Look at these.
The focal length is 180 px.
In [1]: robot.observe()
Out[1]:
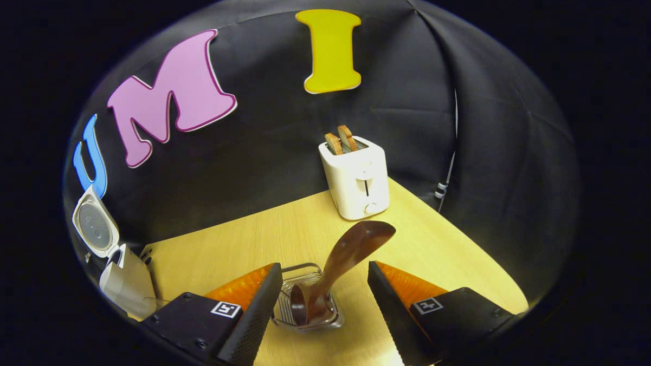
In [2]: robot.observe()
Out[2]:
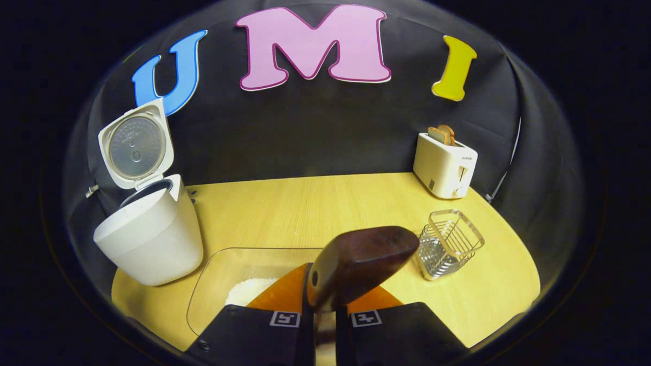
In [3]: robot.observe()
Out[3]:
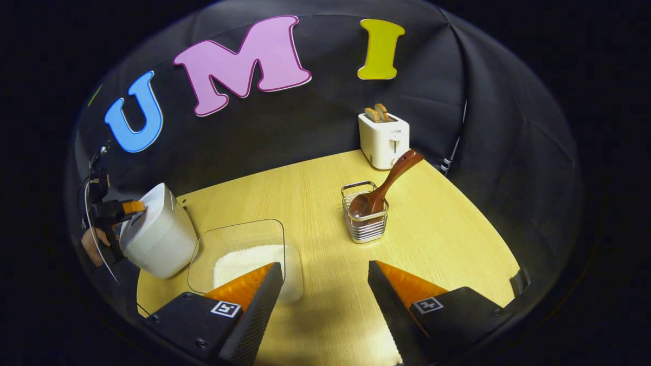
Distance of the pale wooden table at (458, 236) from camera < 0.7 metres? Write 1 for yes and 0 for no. 1
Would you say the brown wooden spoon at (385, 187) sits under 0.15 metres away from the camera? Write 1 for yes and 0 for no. 0
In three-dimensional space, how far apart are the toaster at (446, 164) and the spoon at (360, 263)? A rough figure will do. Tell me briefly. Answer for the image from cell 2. Around 0.48 metres, point to point.
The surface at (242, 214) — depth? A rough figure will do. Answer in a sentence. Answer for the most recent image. I'd say 0.50 metres.
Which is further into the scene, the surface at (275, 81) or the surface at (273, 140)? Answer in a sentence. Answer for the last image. The surface at (273, 140) lies farther out.
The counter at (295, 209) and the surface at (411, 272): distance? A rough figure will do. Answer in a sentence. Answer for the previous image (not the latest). It's about 0.32 metres.
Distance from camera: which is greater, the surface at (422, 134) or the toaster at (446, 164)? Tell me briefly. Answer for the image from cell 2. Probably the surface at (422, 134).
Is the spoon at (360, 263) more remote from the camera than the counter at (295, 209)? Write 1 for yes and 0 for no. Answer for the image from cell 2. 0
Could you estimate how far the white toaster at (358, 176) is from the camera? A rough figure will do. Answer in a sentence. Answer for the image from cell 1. The camera is 0.35 metres from the white toaster at (358, 176).
